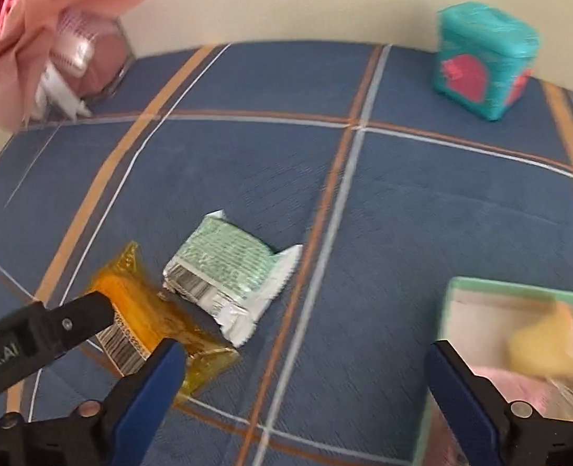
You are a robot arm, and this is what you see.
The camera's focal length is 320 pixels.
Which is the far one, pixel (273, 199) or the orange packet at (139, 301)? pixel (273, 199)
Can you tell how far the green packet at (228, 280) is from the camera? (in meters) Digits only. 0.164
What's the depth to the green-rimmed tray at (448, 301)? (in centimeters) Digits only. 15.8
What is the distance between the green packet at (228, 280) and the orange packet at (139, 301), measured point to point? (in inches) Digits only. 2.1
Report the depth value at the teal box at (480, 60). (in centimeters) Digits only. 19.0
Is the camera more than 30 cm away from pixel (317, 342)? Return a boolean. false
